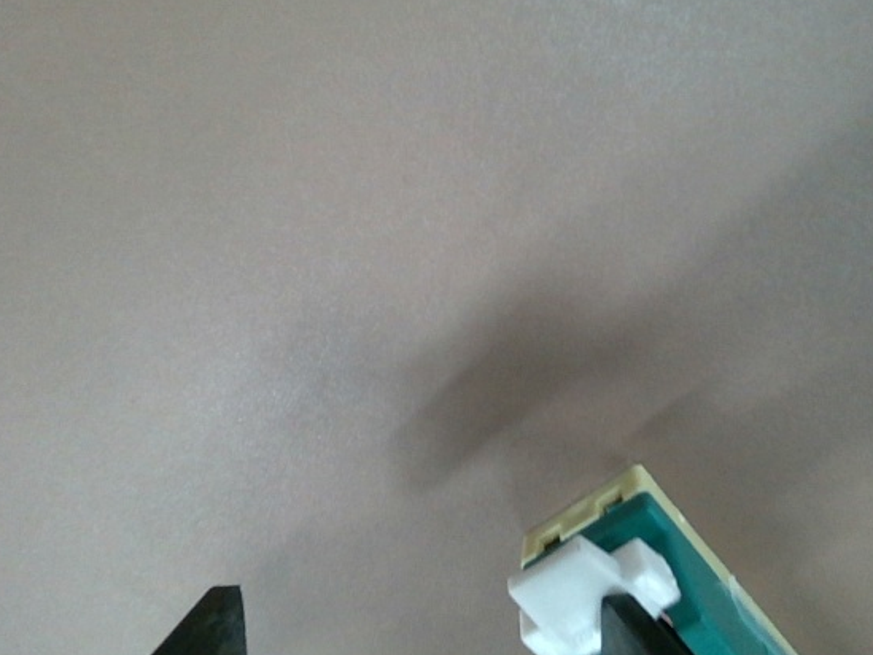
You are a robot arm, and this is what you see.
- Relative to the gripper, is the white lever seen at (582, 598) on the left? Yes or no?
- No.
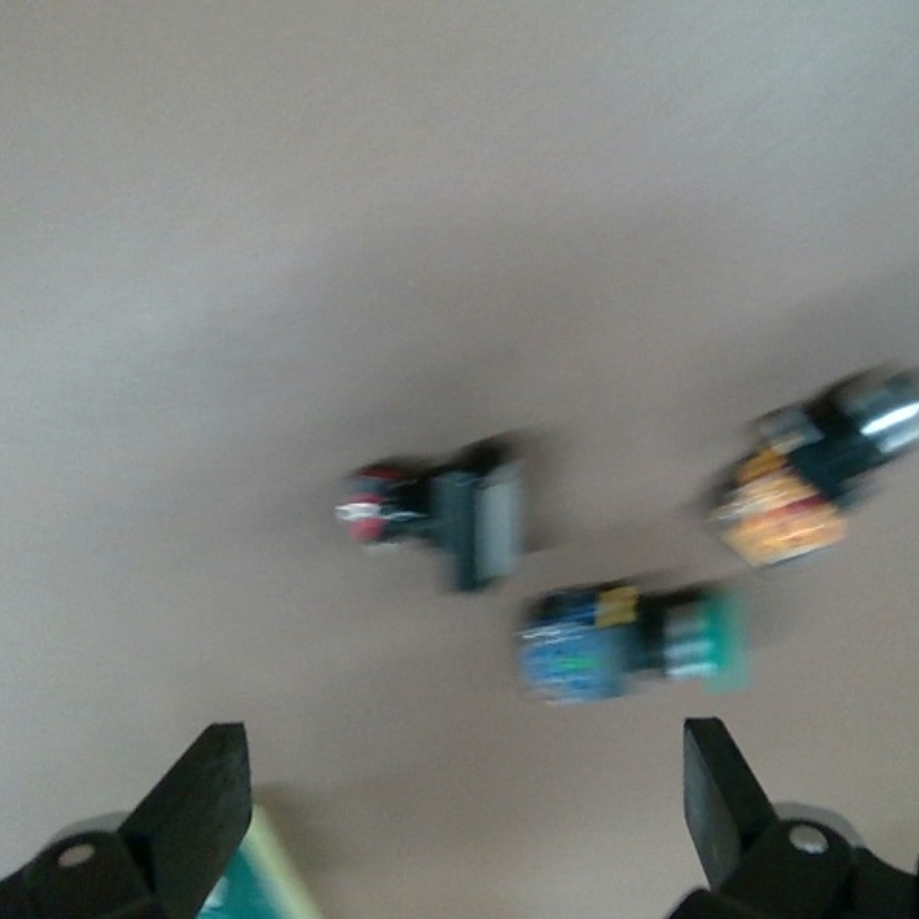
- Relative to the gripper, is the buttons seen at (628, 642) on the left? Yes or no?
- No.
